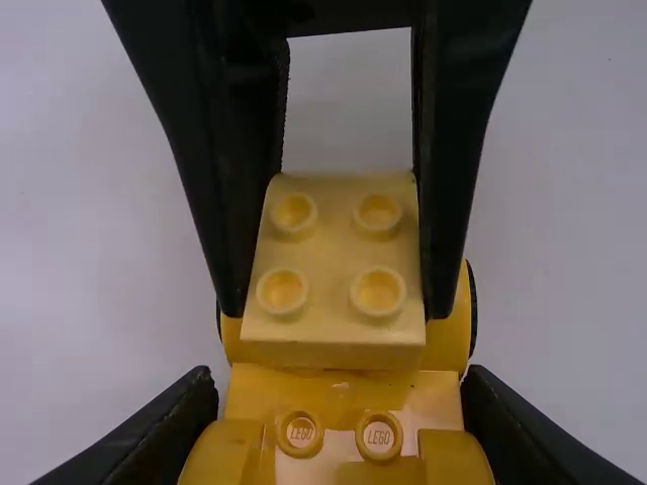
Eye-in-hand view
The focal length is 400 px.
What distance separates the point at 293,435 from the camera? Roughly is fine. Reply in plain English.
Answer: Looks like 8 centimeters.
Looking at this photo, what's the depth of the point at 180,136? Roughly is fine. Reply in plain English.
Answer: It's about 7 centimeters away.
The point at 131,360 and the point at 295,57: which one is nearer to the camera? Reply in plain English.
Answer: the point at 131,360
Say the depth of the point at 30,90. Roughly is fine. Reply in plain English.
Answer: It's about 20 centimeters away.
